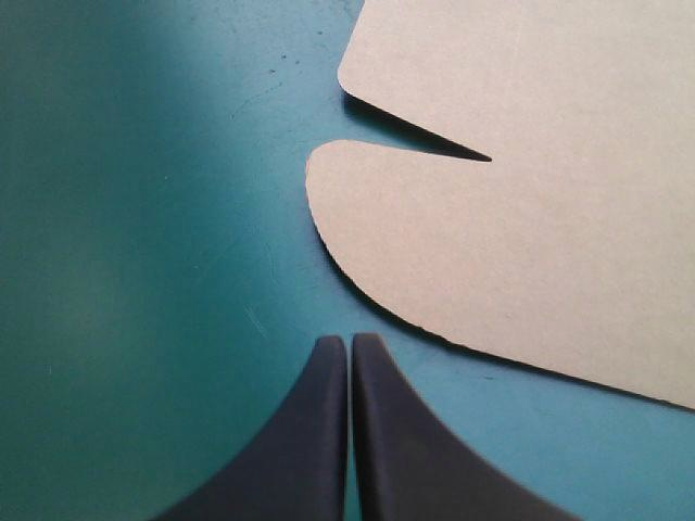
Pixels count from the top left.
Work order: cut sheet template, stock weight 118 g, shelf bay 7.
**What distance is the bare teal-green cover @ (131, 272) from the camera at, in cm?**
approx. 28 centimeters

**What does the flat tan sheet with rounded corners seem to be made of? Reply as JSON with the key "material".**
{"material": "cardboard or fibreboard"}

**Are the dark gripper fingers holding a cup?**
No, no cup.

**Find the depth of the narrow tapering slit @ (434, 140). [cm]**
approx. 30 centimeters

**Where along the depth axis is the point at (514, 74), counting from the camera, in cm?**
approx. 31 centimeters

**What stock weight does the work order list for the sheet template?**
The work order lists a stock weight of 118 g.

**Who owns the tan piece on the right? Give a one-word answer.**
Unknown

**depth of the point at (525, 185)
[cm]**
approx. 28 centimeters

